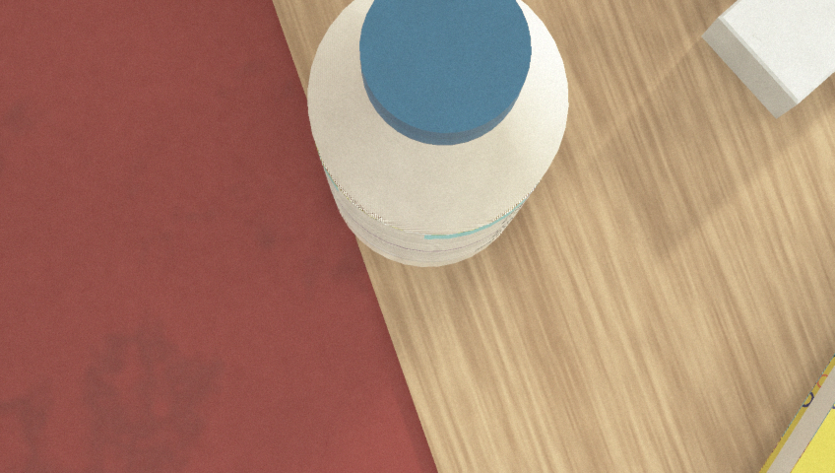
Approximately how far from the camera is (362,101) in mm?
264

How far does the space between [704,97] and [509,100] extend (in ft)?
0.522

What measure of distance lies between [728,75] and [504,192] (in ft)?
0.440

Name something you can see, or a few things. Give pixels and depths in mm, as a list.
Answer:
- bottle (435, 121): 243 mm

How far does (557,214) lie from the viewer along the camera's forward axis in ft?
1.263

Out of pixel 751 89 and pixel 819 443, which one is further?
pixel 751 89

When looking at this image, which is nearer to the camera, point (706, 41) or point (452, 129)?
point (452, 129)

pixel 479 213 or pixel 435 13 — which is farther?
pixel 479 213

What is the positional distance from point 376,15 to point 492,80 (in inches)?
0.91

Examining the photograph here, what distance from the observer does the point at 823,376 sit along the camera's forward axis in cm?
38.0

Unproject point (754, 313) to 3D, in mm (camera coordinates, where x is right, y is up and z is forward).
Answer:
(92, -21, 383)

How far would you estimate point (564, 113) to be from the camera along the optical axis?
0.938 feet

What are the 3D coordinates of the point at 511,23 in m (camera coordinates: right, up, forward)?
(0.016, 0.037, 0.245)

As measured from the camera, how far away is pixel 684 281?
15.10 inches

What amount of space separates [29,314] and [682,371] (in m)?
0.178

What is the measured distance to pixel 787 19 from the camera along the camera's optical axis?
1.210 feet

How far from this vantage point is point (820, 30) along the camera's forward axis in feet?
1.209

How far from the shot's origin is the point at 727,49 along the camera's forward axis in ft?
1.249
